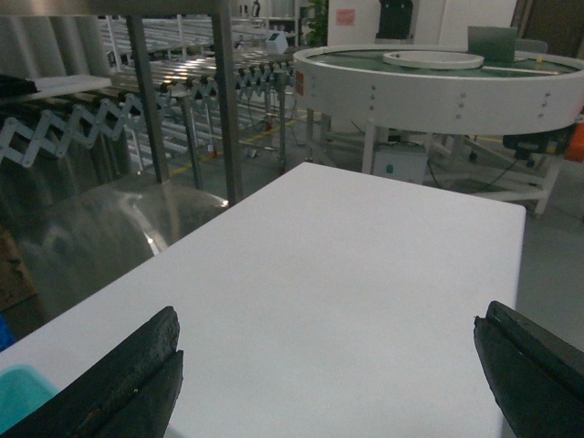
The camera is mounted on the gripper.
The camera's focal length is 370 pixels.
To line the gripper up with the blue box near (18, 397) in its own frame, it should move 21.6 centimeters to the left and 17.4 centimeters down.
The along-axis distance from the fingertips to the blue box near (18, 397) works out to 9.7 centimeters.
